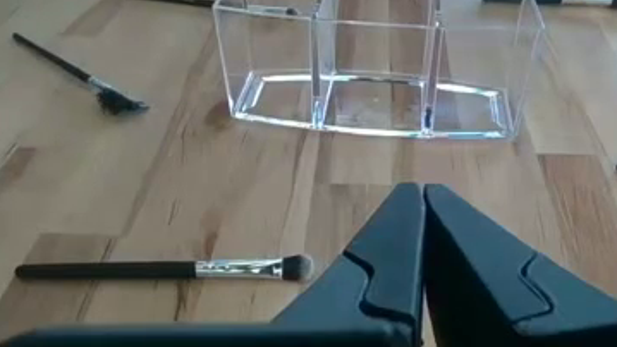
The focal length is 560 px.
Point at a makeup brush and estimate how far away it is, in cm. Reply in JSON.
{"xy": [291, 268], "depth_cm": 26.3}
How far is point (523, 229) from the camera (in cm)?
29.0
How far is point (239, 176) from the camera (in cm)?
31.4
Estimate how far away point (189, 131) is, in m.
0.34
